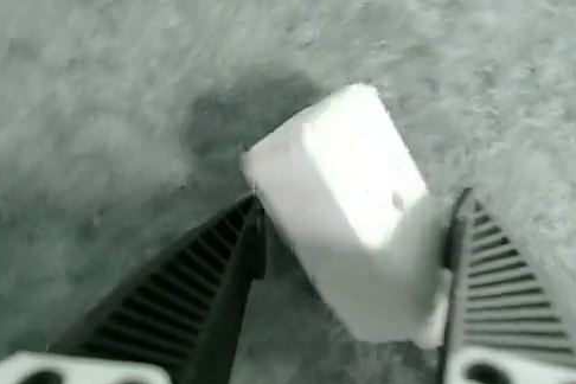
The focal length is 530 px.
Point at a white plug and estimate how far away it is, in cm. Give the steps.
Position in the image: (336, 179)
Opposite edges: (301, 264), (430, 195)
Size in the image = √((430 - 301)² + (264 - 195)²) = 146 px
True size ≈ 3.1 cm
Depth = focal length × true size / size in the image = 530 × 3.1 / 146 = 11.3 cm
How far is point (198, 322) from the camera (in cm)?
9.1
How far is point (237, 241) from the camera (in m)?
0.11
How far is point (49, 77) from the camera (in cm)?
12.2
